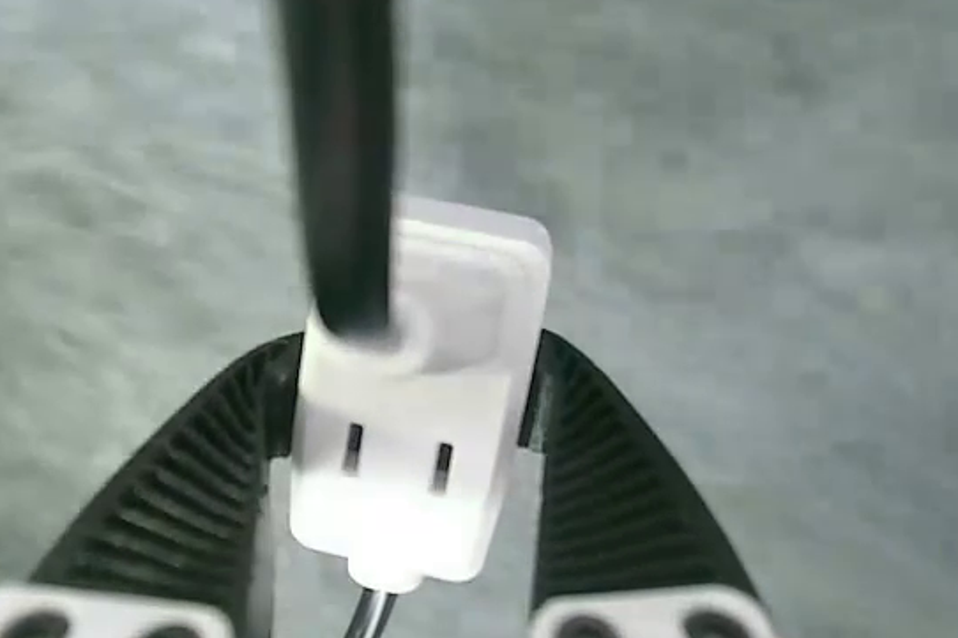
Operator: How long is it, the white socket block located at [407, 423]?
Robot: It comes to about 61 mm.
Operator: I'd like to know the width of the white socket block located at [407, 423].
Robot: About 32 mm, judging by the image.
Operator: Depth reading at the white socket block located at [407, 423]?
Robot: Approximately 115 mm.
